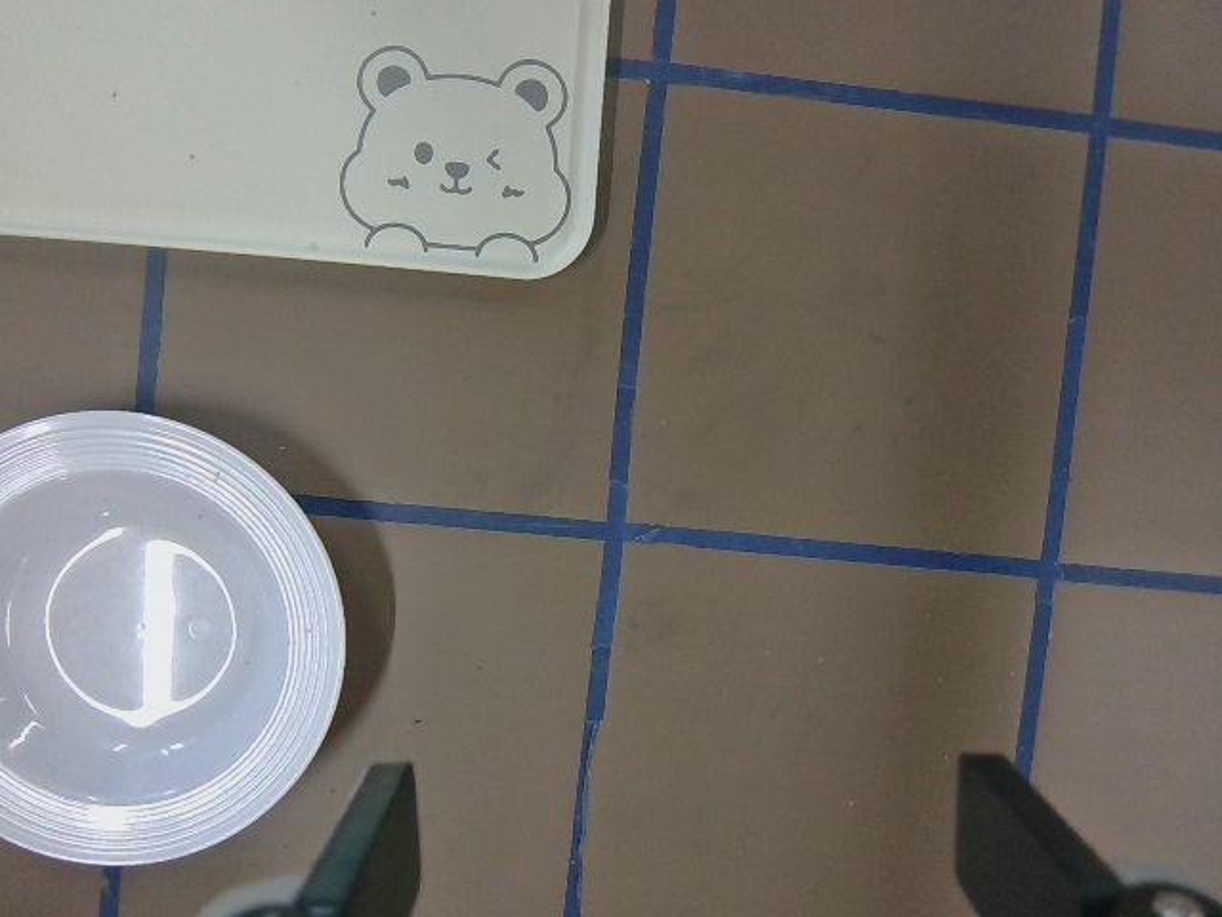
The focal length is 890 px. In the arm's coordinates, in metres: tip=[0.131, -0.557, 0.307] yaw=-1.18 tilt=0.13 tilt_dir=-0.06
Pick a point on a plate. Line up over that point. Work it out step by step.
Plate: pixel (172, 639)
Spot straight below the gripper: (607, 572)
Offset right in the picture ~ -0.225 m
Offset up in the picture ~ -0.029 m
Picture right, in the arm's axes = (cos(yaw), sin(yaw)) = (cos(-1.18), sin(-1.18)) = (0.381, -0.925)
Picture up, in the arm's axes = (-sin(yaw), cos(yaw)) = (0.925, 0.381)
Move = offset right * picture right + offset up * picture up = -0.225 * (0.381, -0.925) + (-0.029) * (0.925, 0.381) = (-0.113, 0.197) m
Target = tip + move = (0.131, -0.557) + (-0.113, 0.197) = (0.018, -0.360) m
Distance to move = sqrt((-0.113)**2 + 0.197**2) = 0.227 m
Already lined up (within 0.02 m)? 0.227 >= 0.02, so no
